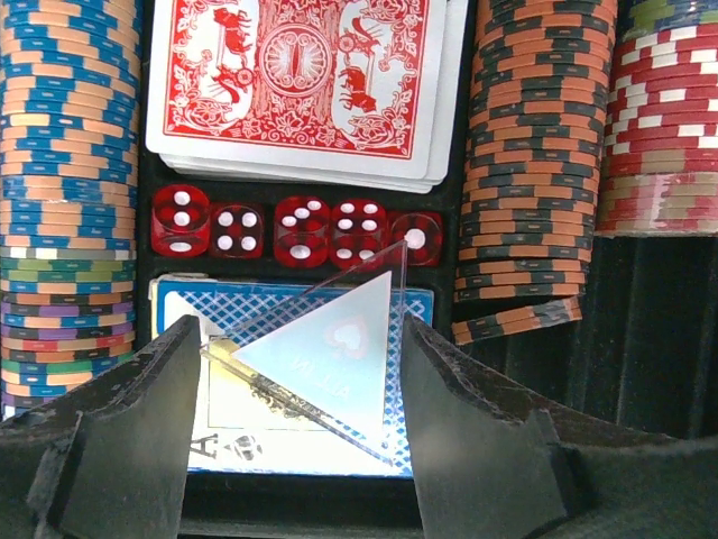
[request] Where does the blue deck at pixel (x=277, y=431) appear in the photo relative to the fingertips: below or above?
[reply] below
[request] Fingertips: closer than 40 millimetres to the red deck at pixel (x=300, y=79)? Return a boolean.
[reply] false
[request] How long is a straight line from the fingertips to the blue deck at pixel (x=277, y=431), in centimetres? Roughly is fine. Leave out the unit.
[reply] 4
